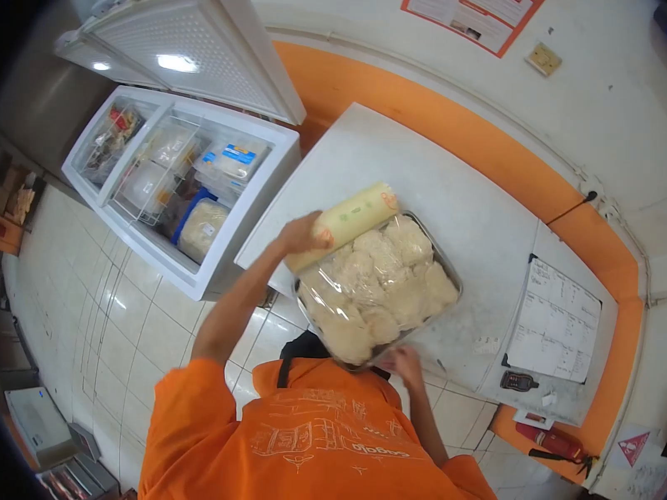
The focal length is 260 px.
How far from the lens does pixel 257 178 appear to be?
0.809m

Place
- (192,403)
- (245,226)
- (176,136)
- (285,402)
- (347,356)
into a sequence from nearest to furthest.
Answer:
(192,403), (285,402), (347,356), (245,226), (176,136)

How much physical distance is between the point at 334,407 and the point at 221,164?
0.841 meters

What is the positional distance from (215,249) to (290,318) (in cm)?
82.2

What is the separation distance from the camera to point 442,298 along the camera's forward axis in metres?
0.612

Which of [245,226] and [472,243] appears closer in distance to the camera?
[472,243]

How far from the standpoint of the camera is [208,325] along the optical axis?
14.42 inches

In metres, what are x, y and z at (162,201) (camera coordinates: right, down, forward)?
(-0.776, -0.215, 0.950)

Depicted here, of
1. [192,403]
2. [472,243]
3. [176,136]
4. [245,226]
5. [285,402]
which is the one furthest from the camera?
[176,136]

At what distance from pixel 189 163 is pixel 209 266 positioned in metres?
0.582

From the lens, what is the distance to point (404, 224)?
0.631 meters

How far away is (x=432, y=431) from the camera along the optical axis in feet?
1.327

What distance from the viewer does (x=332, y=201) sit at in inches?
28.85

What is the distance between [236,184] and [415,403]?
0.942 metres

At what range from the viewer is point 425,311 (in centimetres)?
59.6

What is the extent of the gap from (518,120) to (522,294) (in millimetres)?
576

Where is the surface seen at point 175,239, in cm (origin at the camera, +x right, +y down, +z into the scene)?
(-78.8, -5.2, 109.2)

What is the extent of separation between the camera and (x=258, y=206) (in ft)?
2.640

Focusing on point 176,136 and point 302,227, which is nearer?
point 302,227

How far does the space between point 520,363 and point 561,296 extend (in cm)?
32.8

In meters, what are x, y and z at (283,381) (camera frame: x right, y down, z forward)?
(-0.112, 0.279, 0.488)

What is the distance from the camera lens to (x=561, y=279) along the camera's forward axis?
688 millimetres

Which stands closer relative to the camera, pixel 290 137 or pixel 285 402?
pixel 285 402
